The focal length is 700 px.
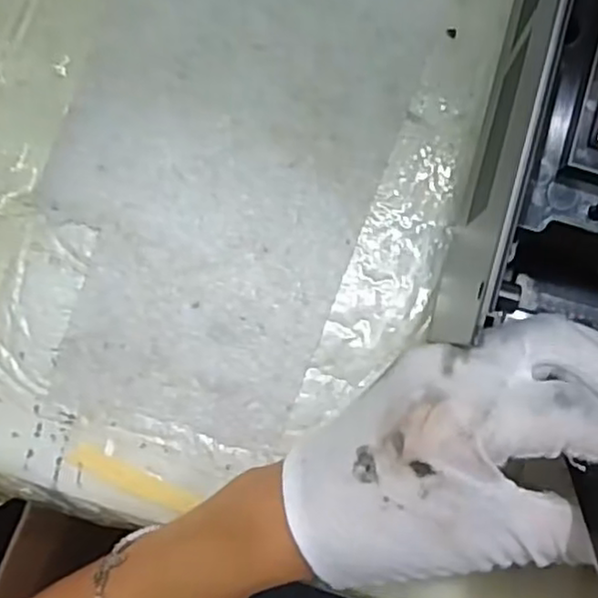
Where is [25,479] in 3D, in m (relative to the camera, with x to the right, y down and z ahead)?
(-0.111, 0.078, 0.321)

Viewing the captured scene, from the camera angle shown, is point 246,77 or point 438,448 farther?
point 246,77

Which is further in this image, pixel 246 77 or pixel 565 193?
pixel 246 77

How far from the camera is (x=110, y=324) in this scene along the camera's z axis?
0.32 m

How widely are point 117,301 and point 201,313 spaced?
0.04 m

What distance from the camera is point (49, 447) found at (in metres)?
0.32

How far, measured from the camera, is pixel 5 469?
1.057ft

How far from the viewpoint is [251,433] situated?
12.37 inches

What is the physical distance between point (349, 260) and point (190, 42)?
0.12 metres

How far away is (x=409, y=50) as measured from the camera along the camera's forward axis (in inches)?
12.67

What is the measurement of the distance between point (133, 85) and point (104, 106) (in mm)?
15

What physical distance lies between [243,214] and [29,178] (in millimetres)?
90

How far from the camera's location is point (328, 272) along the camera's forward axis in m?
0.32

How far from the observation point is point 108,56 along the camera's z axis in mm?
332

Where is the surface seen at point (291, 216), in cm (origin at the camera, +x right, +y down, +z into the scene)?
(-0.1, -3.6, 32.1)

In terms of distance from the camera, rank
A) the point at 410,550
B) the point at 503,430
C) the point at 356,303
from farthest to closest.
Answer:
the point at 356,303 > the point at 410,550 > the point at 503,430

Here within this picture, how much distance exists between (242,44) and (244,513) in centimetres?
20.5

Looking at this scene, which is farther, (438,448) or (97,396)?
(97,396)

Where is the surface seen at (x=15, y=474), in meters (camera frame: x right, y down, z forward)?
(-0.115, 0.076, 0.321)

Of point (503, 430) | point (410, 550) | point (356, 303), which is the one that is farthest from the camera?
point (356, 303)

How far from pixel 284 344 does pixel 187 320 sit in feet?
0.14

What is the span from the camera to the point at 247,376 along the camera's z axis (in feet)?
1.04

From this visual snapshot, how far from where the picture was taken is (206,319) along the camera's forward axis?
322 millimetres
